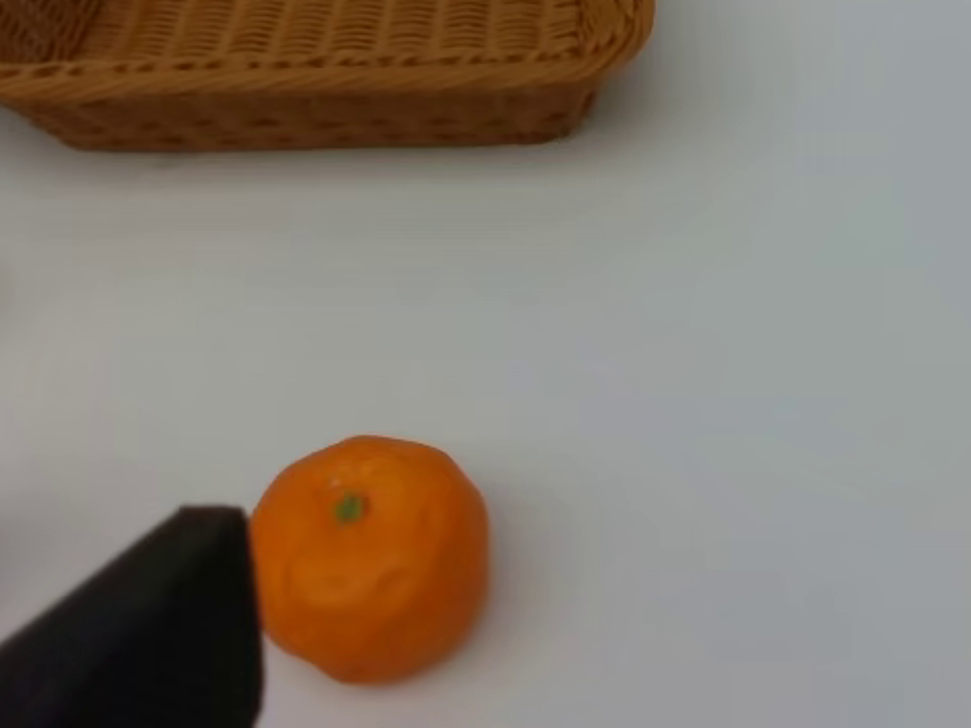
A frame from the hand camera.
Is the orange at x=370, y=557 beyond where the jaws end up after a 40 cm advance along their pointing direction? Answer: no
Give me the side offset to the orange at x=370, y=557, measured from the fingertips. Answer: I'd say 8.0 cm to the left.
